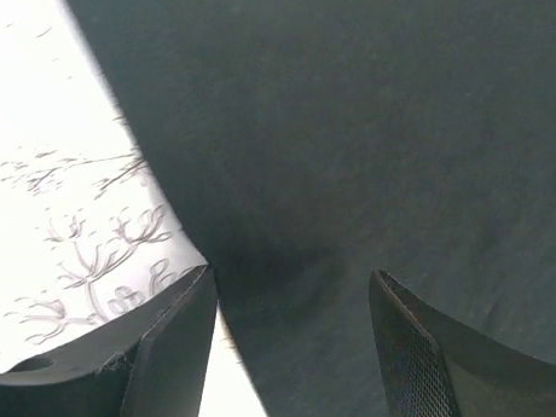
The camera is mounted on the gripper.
Q1. distance left right from fingers to the black cloth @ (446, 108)?
A1. right 0.055 m

Q2. if the hand moves 0.028 m straight ahead, does it still fall short of the black cloth
Answer yes or no.
A2. yes

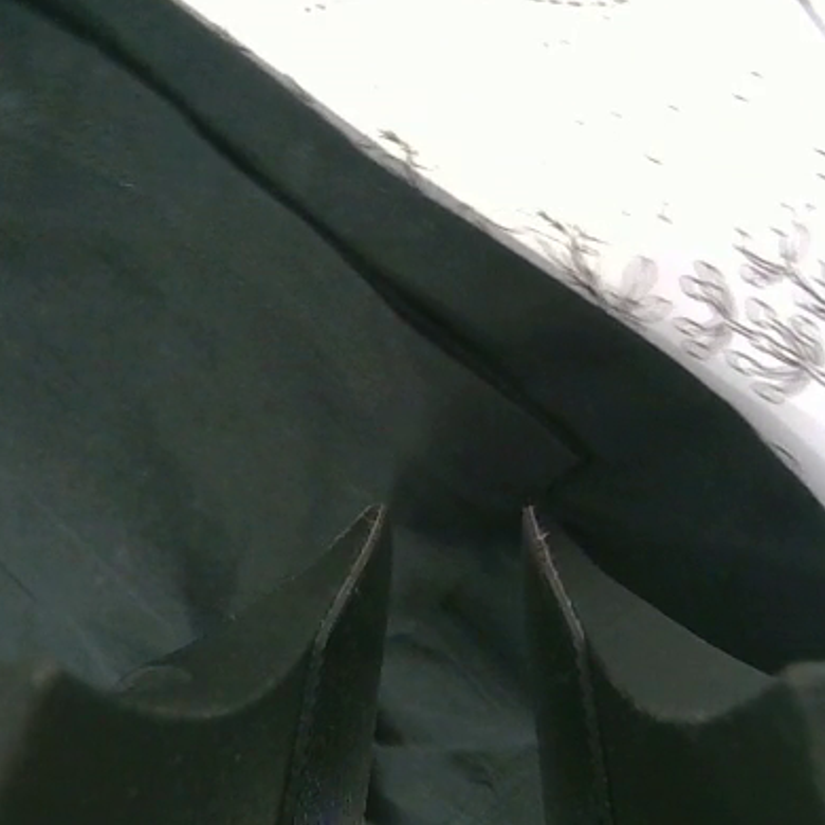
Q3. distance left right from fingers to the black cloth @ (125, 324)?
A3. left 0.068 m

Q4. if the hand moves 0.02 m straight ahead, does it still fall short of the black cloth
Answer yes or no.
A4. yes

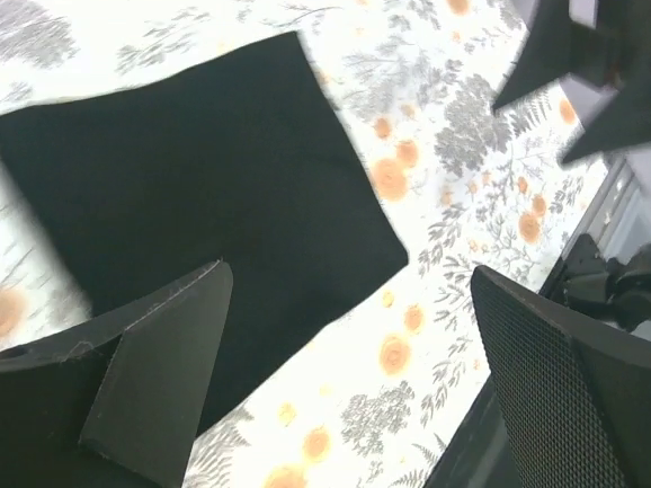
Q5. distance left right from fingers to the black cloth @ (226, 160)?
A5. left 0.103 m

Q6. if the hand moves 0.36 m straight ahead, does it still fall short of the black cloth @ (226, 160)
Answer yes or no.
A6. no

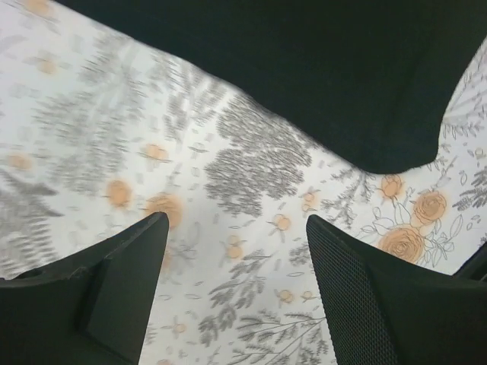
Q7. distance left right from fingers to the black cloth @ (362, 74)?
A7. right 0.093 m

Q8. if the hand moves 0.07 m straight ahead, does it still fall short of the black cloth @ (362, 74)
Answer yes or no.
A8. yes

